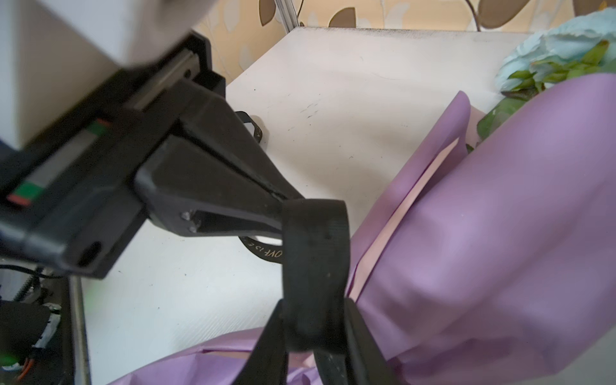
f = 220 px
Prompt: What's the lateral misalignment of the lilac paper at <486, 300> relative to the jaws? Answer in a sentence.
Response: The side-to-side move that centers the gripper on the lilac paper at <486, 300> is 9 cm to the right.

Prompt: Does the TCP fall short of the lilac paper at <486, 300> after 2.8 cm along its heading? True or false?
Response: False

